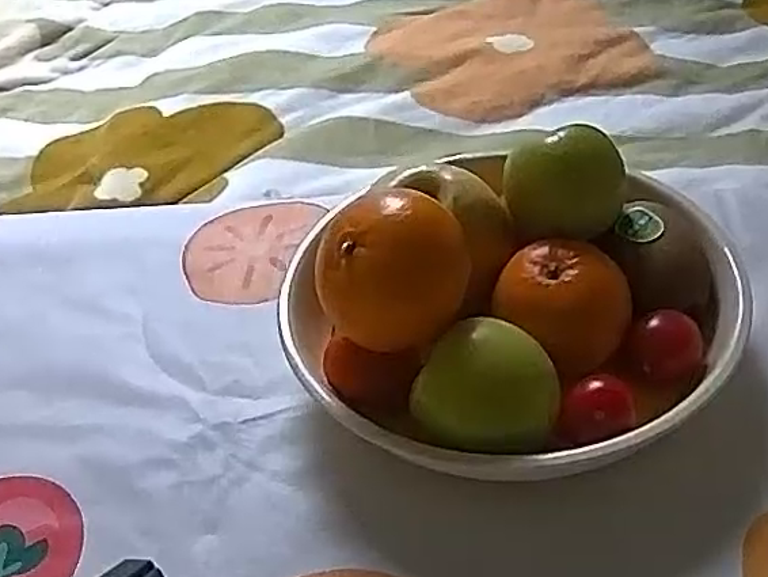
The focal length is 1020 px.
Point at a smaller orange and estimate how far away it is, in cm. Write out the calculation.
Location: (561, 303)
Edges: (514, 252), (619, 349)
Apparent span = √((619 - 514)² + (349 - 252)²) = 143 px
Physical span ≈ 5.9 cm
Distance = focal length · physical span / apparent span = 1020 · 5.9 / 143 = 42.1 cm
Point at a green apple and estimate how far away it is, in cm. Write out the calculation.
Location: (567, 181)
Edges: (502, 182), (626, 182)
Apparent span = 626 - 502 = 124 px
Physical span ≈ 5.4 cm
Distance = focal length · physical span / apparent span = 1020 · 5.4 / 124 = 44.4 cm
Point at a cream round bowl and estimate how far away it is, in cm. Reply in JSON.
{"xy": [725, 350], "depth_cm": 40.3}
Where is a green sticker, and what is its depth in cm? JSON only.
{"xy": [643, 224], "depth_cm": 44.5}
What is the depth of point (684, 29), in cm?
105.0
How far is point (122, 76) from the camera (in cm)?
106.2
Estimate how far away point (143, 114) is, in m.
0.971
